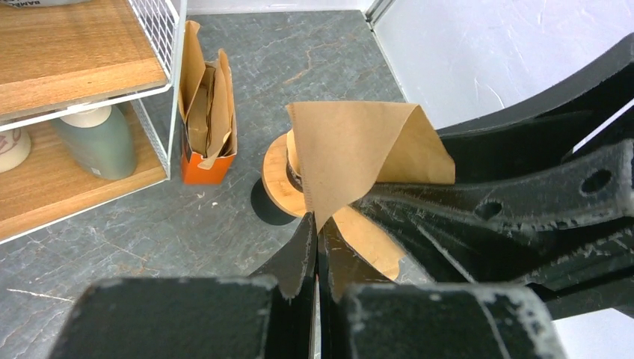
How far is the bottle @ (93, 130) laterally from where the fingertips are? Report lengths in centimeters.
left by 23.4
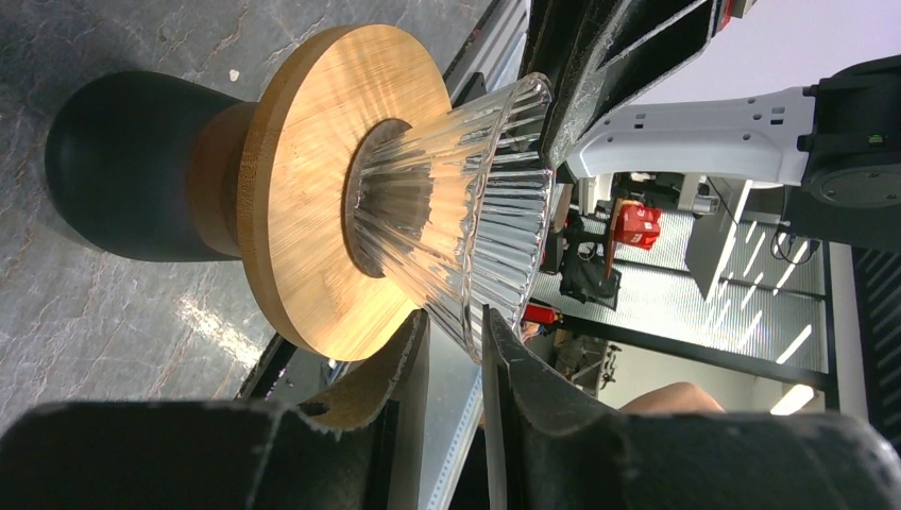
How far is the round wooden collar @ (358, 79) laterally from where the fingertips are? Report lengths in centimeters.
left by 2.9
